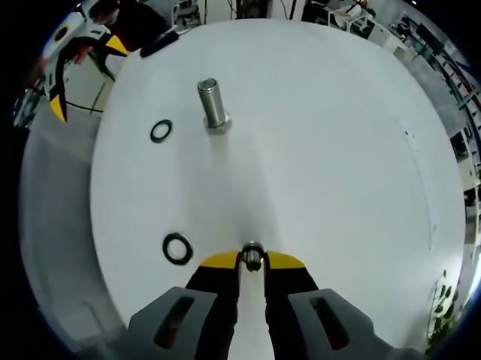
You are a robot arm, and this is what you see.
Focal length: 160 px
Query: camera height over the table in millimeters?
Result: 156mm.
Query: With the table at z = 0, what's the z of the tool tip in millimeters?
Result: 19mm.
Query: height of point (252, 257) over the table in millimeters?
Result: 25mm.
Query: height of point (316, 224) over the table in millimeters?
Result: 0mm.
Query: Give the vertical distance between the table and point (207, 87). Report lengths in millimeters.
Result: 65mm.
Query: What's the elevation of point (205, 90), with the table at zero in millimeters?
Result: 63mm.
